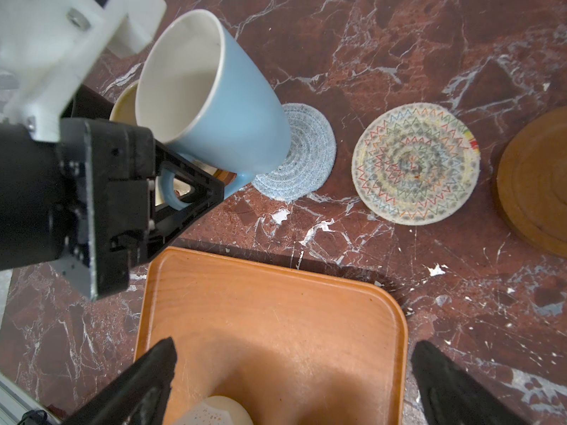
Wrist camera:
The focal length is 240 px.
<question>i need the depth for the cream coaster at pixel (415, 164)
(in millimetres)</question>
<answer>216mm.</answer>
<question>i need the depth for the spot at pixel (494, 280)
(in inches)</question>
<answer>7.4in.</answer>
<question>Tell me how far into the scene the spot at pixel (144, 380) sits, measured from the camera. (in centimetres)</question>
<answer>7.6cm.</answer>
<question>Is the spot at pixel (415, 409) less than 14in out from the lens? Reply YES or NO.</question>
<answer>YES.</answer>
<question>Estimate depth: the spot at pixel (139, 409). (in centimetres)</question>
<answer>7.5cm.</answer>
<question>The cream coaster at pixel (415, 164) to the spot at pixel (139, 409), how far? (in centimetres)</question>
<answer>23.8cm.</answer>
